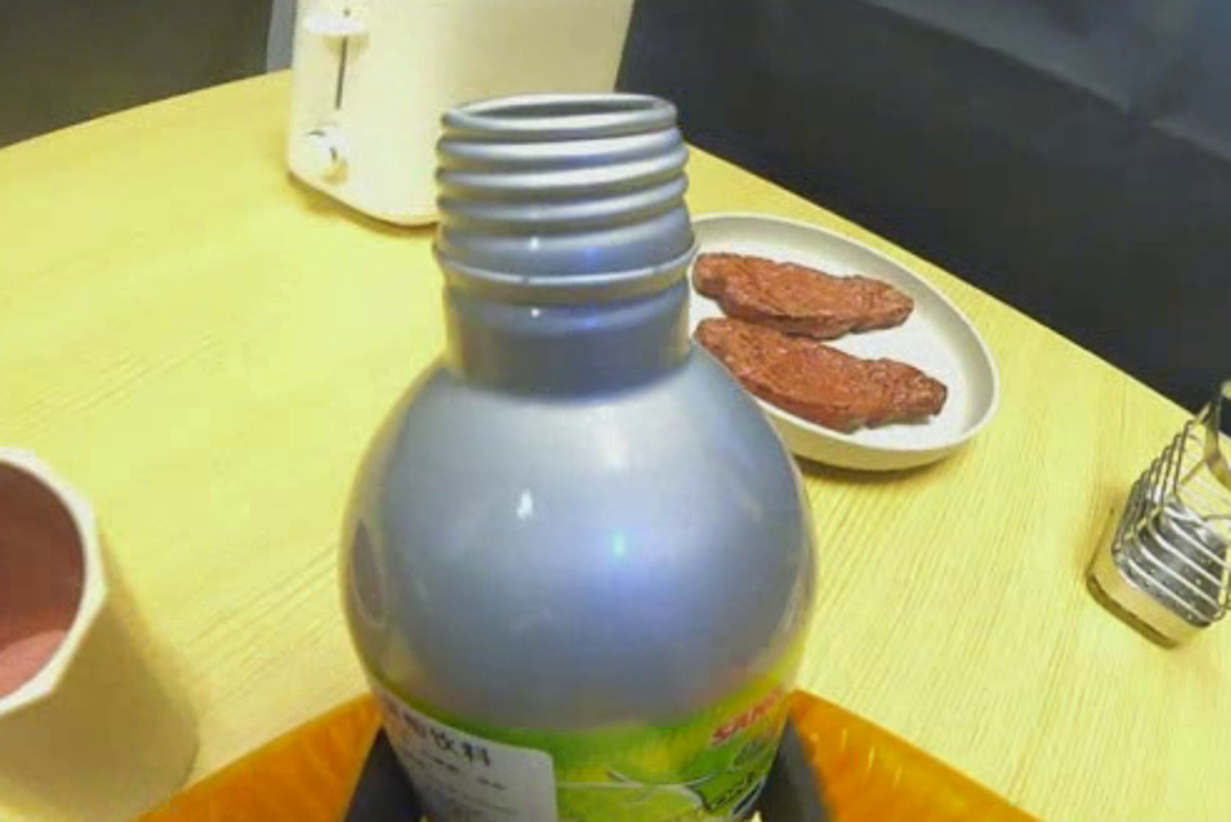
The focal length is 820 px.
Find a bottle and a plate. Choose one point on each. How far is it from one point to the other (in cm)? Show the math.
Bottle: at (575, 505), depth ~ 8.1 cm
Plate: at (930, 338), depth ~ 39.7 cm
Difference in the image plane ~ 18.0 cm
Depth difference = 39.7 - 8.1 = 31.6 cm
Total distance = sqrt(difference in the image plane**2 + depth difference**2) = sqrt(18.0**2 + 31.6**2) = 36.4 cm
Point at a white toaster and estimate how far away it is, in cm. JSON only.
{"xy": [430, 31], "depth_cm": 35.7}
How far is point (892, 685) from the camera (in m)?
0.242
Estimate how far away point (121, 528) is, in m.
0.243
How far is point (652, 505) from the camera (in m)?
0.083
